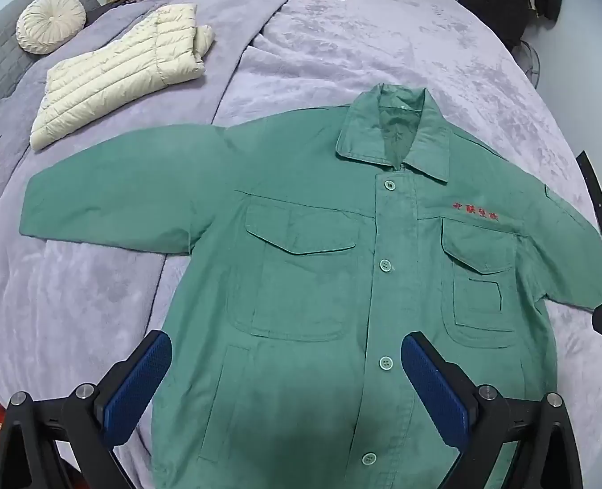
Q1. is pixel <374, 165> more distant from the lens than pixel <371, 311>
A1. yes

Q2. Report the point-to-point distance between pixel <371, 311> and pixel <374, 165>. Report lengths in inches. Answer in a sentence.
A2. My estimate is 7.7 inches.

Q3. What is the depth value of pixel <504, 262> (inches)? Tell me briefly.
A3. 10.6 inches, roughly.

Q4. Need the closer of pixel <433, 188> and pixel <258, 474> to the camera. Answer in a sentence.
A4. The closer one is pixel <258, 474>.

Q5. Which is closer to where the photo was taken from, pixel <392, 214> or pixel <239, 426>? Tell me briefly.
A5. Going with pixel <239, 426>.

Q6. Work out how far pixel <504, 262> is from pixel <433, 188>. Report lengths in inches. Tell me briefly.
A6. Just about 5.3 inches.

